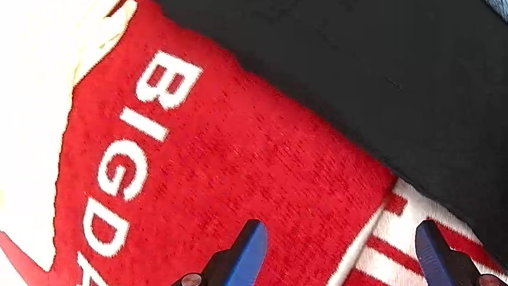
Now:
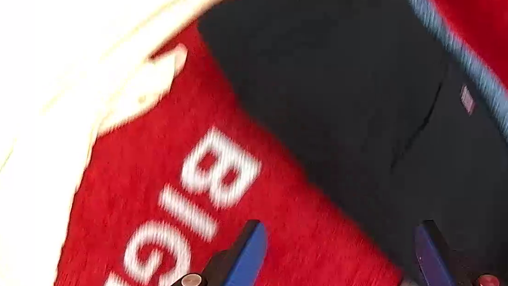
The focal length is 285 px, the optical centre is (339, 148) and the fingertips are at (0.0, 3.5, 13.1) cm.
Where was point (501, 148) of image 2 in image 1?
[490, 19]
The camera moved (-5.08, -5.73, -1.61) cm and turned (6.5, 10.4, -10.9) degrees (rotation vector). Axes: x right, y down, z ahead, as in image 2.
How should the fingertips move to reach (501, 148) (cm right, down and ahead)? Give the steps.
Match in image 1: (490, 19)
Lens distortion: too large to triangulate
Estimated depth ≈ 24.0 cm
Right of the camera ≈ 15.4 cm
Down from the camera ≈ 0.0 cm
Offset = (right, down, depth) − fingertips = (15.4, 0.0, 24.0) − (0.0, 3.5, 13.1) = (15.4, -3.5, 10.9) cm
Between the fingers? no
